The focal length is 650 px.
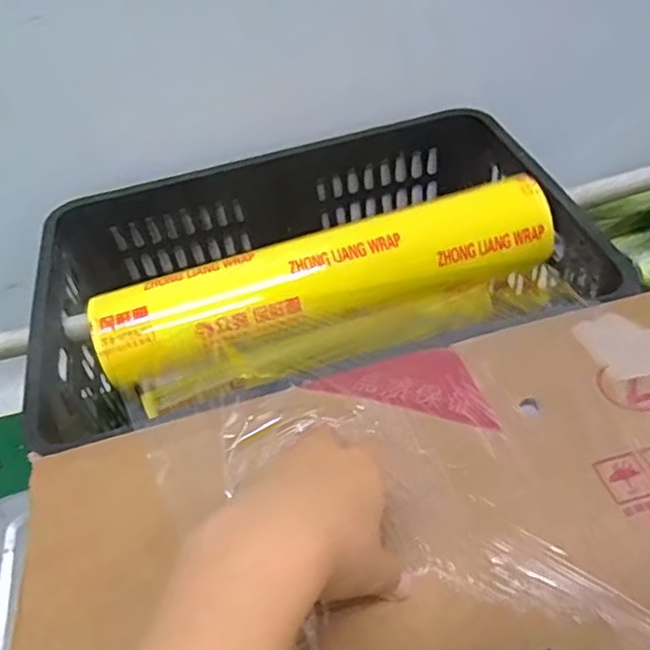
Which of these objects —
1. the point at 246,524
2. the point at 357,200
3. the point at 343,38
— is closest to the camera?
the point at 246,524

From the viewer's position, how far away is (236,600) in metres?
0.21

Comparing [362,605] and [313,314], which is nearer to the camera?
[362,605]

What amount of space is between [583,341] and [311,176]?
15.72 inches

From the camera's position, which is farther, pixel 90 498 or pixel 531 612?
pixel 90 498

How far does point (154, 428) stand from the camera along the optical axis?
0.43 m

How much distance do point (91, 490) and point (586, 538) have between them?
29.5 centimetres

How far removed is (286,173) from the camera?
2.417 ft

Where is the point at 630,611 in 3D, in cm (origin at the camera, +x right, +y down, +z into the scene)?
(15.4, 14.4, 32.6)

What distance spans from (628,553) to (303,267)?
34.6 centimetres

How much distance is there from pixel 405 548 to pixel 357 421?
0.09 m

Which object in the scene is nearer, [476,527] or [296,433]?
[476,527]

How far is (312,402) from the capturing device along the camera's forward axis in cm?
44.0

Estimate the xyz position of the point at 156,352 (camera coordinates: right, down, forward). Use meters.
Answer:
(-0.149, 0.025, 0.572)

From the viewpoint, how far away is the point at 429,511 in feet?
1.22

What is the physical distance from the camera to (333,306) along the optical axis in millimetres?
589

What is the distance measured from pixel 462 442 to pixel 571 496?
0.07 meters

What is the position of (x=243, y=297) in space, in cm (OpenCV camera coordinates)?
(-7.3, -2.5, 57.5)

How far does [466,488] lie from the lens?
381mm

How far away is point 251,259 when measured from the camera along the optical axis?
59.0 cm

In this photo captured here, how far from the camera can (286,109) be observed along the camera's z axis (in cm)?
89.7

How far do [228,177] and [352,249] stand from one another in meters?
0.21

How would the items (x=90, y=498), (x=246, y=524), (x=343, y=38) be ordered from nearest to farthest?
1. (x=246, y=524)
2. (x=90, y=498)
3. (x=343, y=38)
